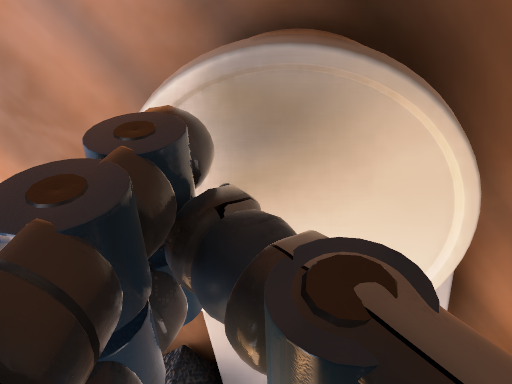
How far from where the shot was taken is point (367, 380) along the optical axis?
6.0 cm

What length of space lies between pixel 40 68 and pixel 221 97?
9.5cm

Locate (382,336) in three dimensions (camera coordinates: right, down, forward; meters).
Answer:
(0.017, 0.020, 0.062)

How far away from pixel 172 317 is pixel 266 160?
56 millimetres

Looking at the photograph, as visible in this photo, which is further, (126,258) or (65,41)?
(65,41)

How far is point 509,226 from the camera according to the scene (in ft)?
0.65

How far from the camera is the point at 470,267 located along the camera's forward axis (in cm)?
21.5

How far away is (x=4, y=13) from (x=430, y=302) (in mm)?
176

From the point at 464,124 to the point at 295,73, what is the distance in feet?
0.29

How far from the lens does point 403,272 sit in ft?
0.24

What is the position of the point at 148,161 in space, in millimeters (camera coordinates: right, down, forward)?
(-20, -6, 87)

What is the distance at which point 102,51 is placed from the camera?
0.569 ft

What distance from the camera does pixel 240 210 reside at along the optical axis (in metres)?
0.10

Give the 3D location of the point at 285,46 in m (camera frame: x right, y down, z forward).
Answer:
(0.007, -0.036, 0.115)

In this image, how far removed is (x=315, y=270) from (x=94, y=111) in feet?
0.48

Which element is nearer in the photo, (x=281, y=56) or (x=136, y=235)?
(x=136, y=235)

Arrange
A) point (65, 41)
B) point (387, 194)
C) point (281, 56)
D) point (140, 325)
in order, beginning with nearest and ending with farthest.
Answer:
1. point (140, 325)
2. point (281, 56)
3. point (387, 194)
4. point (65, 41)

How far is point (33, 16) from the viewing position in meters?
0.17

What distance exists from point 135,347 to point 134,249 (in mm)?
22

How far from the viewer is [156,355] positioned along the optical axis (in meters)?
0.10

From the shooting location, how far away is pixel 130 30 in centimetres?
16.8

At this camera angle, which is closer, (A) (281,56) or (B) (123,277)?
(B) (123,277)

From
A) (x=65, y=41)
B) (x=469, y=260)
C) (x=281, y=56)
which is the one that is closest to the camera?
(x=281, y=56)
